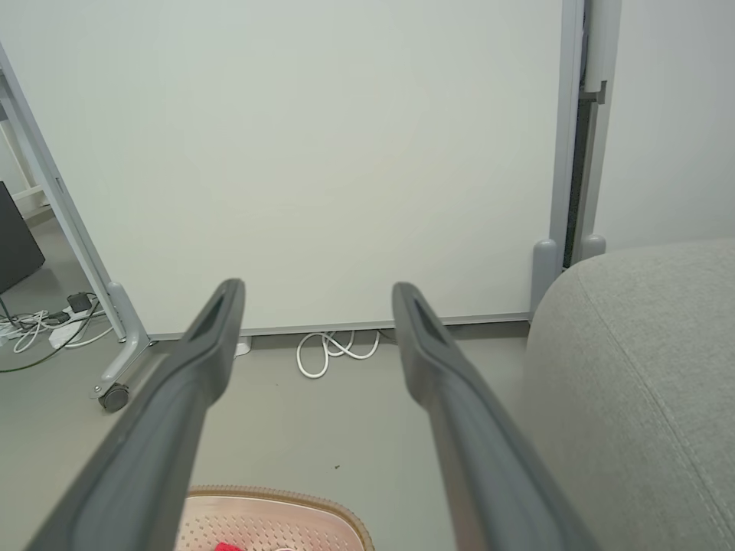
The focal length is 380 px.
[request] What's the 3D distance the spot at pixel (98, 351) to the spot at pixel (714, 151) (inches)? Digits only.
[reply] 58.1
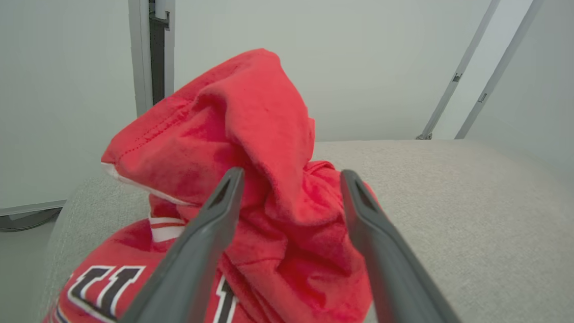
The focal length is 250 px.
[request] What's the 3D distance the spot at pixel (158, 79) to the spot at pixel (82, 252) (inches)? Digits only.
[reply] 16.1
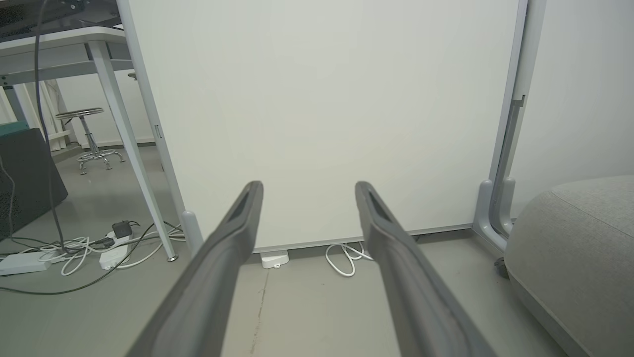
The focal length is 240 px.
[request] What's the 3D distance the spot at pixel (341, 67) to the spot at pixel (576, 144) (inches)? Digits only.
[reply] 31.8
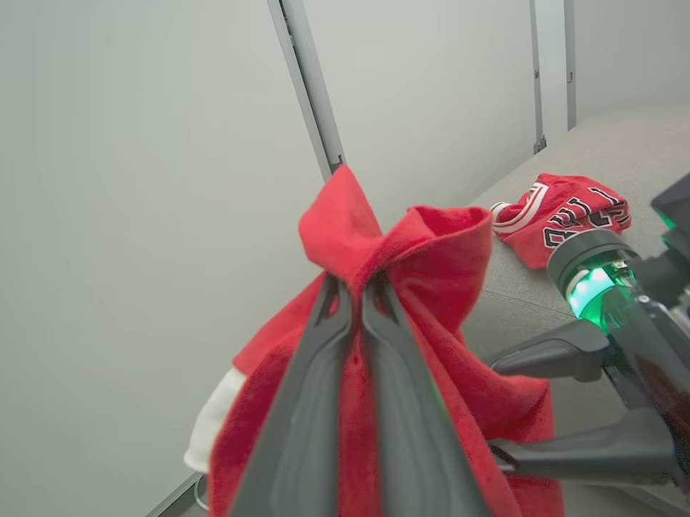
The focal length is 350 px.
[request] What's the 3D distance the spot at pixel (453, 164) to the spot at pixel (11, 156) (inches)? Digits only.
[reply] 39.6
